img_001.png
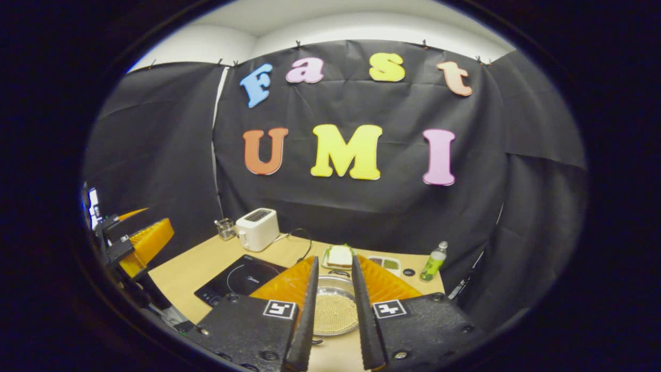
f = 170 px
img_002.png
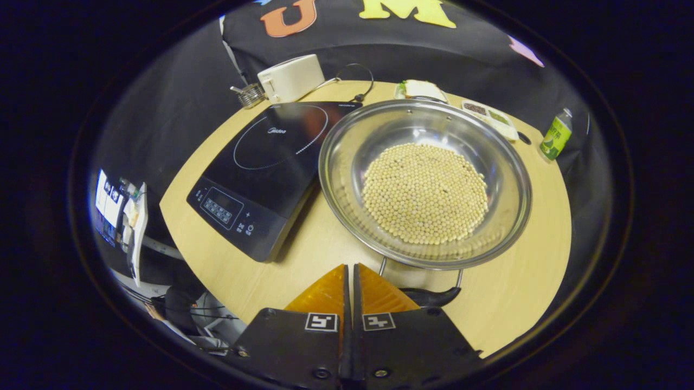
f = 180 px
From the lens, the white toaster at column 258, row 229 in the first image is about 26.7 inches away.
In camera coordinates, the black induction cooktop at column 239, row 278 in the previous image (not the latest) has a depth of 16.8 inches.
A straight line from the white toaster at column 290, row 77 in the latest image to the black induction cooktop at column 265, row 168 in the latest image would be 14.6 inches long.
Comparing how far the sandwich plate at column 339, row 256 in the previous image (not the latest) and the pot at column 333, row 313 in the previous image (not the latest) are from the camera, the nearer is the pot.
